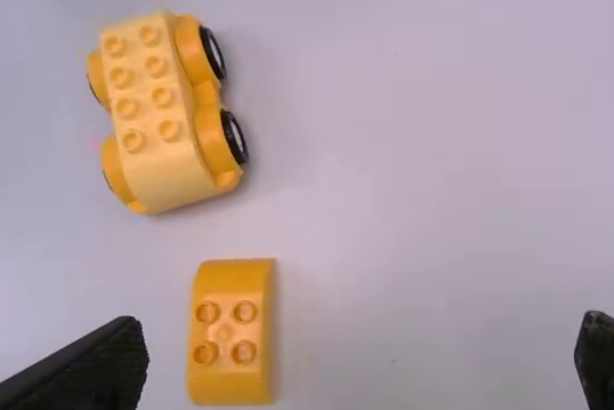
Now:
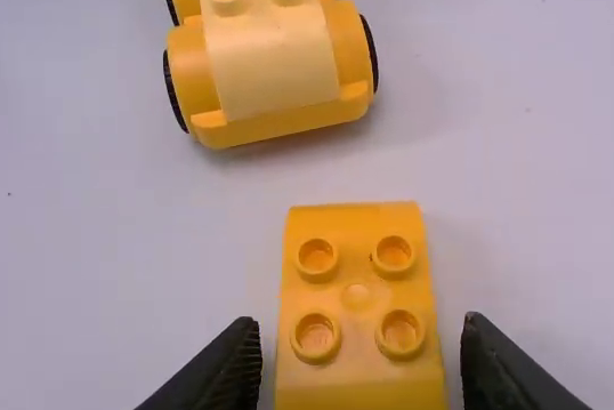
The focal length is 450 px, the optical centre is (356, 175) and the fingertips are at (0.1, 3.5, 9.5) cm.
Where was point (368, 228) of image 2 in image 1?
[234, 296]
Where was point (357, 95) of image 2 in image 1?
[229, 181]
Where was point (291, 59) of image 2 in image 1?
[177, 176]
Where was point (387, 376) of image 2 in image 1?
[236, 371]
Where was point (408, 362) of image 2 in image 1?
[245, 365]
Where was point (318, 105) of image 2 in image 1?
[203, 191]
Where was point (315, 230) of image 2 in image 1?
[206, 296]
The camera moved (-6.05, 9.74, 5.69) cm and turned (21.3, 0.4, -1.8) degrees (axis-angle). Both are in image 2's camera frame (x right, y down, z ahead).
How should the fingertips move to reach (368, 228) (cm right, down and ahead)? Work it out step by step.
Same point in image 1: (234, 296)
Lens distortion: small
Without the rotation = (234, 296) rotated by (-21.3, -0.4, 1.8) degrees = (199, 501)
Disparity in y = 501 - 228 = 273 px
Pixels from centre = 501 - 175 = 326 px
Depth = (focal length · move down - pixels from centre · move ahead) / disparity = (450 · 9.74 - 326 · 5.69) / 273 = (4383 - 1854.94) / 273 = 2528.06 / 273 = 9.3 cm
Right of the camera = (x - centre x) · depth / focal length = (368 - 356) · 9.3 / 450 = 0.2 cm
Down from the camera = (y - centre y) · depth / focal length = (228 - 175) · 9.3 / 450 = 1.1 cm
From the fingertips = (right, down, depth) - fingertips = (0.2, 1.1, 9.3) - (0.1, 3.5, 9.5) = (0.1, -2.4, -0.2) cm
Is that point where the fingertips would close? no
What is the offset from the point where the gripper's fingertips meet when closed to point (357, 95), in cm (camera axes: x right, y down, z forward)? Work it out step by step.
Same point in image 1: (229, 181)
Lens distortion: small
Without the rotation = (229, 181) rotated by (-21.3, -0.4, 1.8) degrees = (213, 353)
Disparity in y = 353 - 95 = 258 px
Pixels from centre = 353 - 175 = 178 px
Depth = (focal length · move down - pixels from centre · move ahead) / disparity = (450 · 9.74 - 178 · 5.69) / 258 = (4383 - 1012.82) / 258 = 3370.18 / 258 = 13.1 cm
Right of the camera = (x - centre x) · depth / focal length = (357 - 356) · 13.1 / 450 = 0.0 cm
Down from the camera = (y - centre y) · depth / focal length = (95 - 175) · 13.1 / 450 = -2.3 cm
From the fingertips = (right, down, depth) - fingertips = (0.0, -2.3, 13.1) - (0.1, 3.5, 9.5) = (-0.1, -5.8, 3.6) cm
Is that point where the fingertips would close? no
